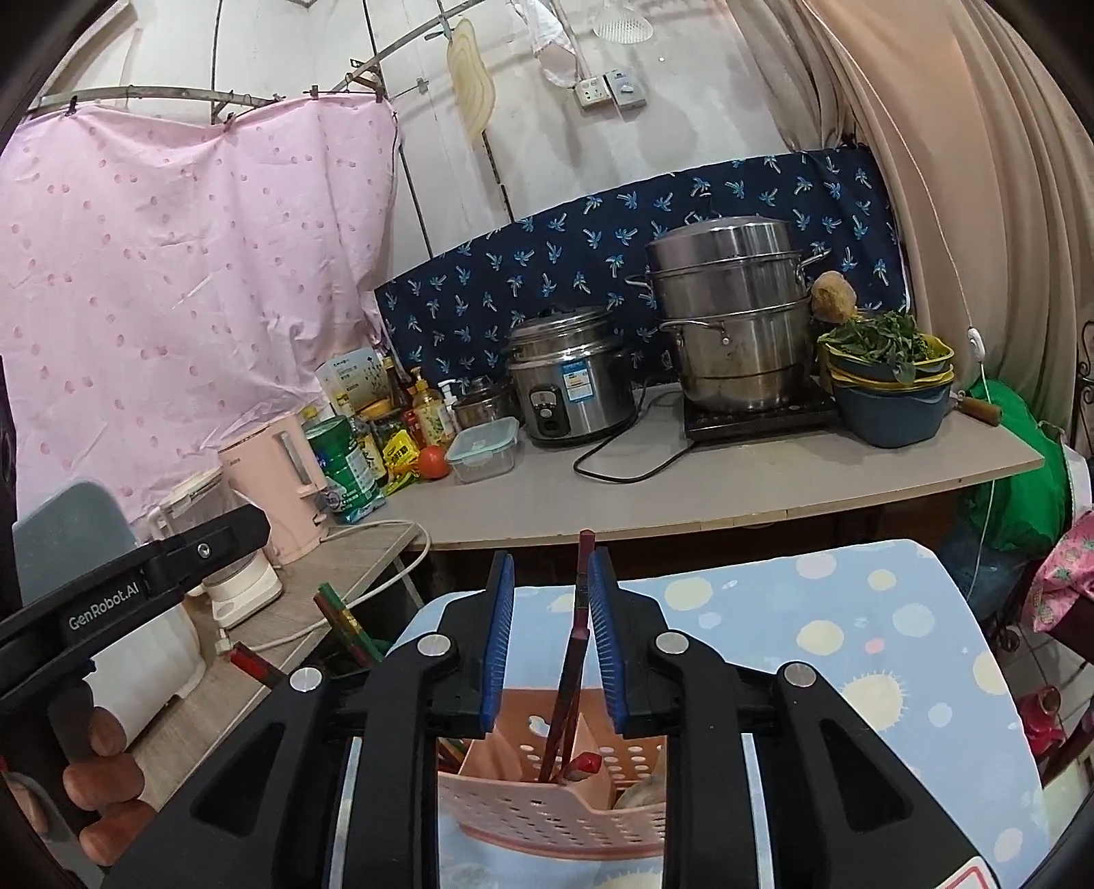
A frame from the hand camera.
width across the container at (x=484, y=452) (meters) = 0.139
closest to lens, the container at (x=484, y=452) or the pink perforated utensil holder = pink perforated utensil holder
